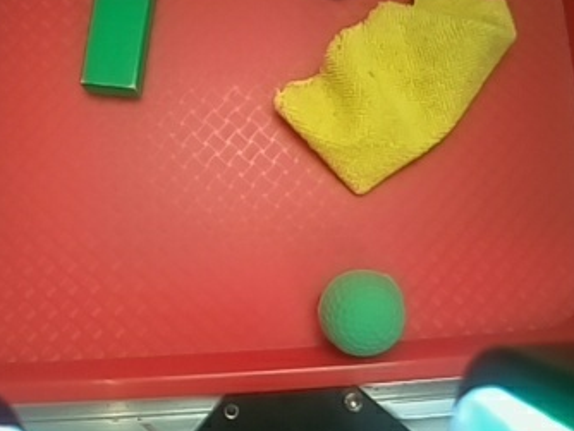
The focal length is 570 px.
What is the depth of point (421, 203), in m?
0.286
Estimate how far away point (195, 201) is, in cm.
28.5
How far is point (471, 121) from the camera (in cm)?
29.0
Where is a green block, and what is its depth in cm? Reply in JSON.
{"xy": [119, 35], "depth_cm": 28.2}
